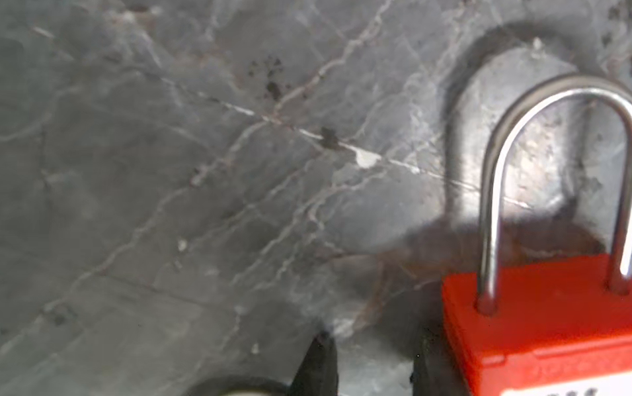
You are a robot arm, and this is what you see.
In this image, the surface at [43, 324] is behind the surface at [494, 38] by roughly 2.7 cm.
Checking the surface at [409, 292] against the surface at [357, 48], the farther from the camera turns out to be the surface at [409, 292].
The distance separating the red padlock at [553, 334] and the surface at [357, 48] is roughly 5.8 cm.
The red padlock at [553, 334] lies at roughly 7.9 cm from the camera.
